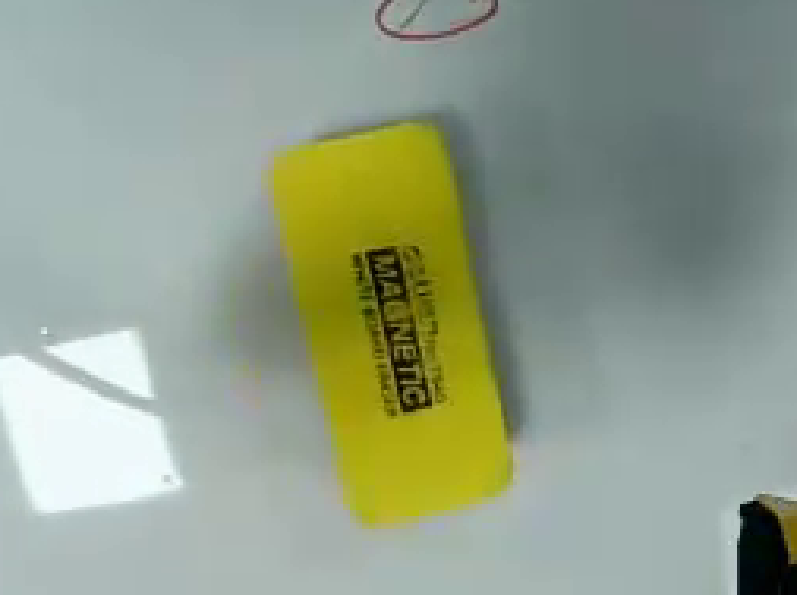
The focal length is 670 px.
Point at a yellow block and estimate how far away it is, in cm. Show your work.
Position in the image: (366, 206)
Endpoints: (353, 137), (432, 510)
Size in the image = sqrt((432 - 353)^2 + (510 - 137)^2) = 381 px
Physical size: about 10.6 cm
Depth = focal length * physical size / size in the image = 670 * 10.6 / 381 = 18.6 cm
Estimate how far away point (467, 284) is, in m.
0.177
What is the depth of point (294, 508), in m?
0.198
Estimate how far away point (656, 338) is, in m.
0.209
